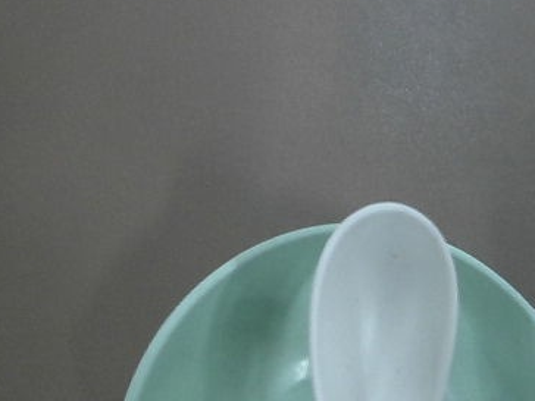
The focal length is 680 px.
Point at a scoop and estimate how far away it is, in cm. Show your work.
Position in the image: (385, 306)
Opposite edges: (312, 372), (447, 372)
Apparent size = 447 - 312 = 135 px
True size ≈ 3.2 cm
Depth = focal length × true size / apparent size = 680 × 3.2 / 135 = 16.1 cm
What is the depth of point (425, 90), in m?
0.294
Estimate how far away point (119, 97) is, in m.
0.264
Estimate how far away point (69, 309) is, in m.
0.235
